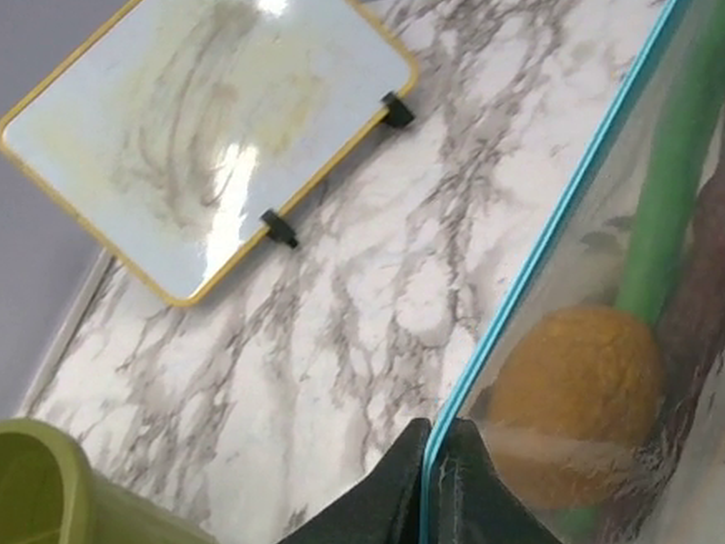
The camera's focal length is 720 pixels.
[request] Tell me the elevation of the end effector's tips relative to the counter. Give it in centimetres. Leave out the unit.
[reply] 27.2
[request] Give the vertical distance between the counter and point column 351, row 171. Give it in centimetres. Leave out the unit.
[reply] 0.0
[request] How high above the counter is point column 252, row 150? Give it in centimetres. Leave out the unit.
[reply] 6.3
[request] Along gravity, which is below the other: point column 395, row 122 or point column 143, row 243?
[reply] point column 395, row 122
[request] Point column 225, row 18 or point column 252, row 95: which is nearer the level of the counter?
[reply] point column 252, row 95
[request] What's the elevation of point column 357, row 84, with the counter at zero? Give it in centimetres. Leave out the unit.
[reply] 5.0
